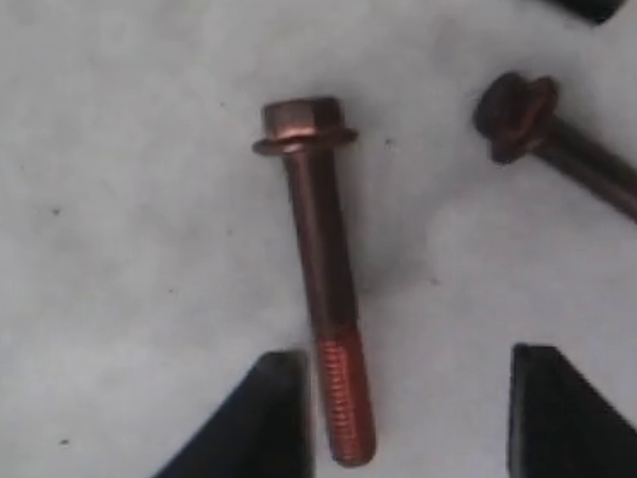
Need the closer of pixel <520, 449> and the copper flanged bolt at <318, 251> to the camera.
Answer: Pixel <520, 449>.
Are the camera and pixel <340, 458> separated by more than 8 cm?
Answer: Yes.
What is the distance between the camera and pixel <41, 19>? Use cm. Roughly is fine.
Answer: 15 cm.
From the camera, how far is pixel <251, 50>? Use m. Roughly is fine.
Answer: 0.16 m.
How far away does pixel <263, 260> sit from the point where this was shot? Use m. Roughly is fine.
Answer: 0.16 m.
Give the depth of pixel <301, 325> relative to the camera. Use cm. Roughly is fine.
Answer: 16 cm.
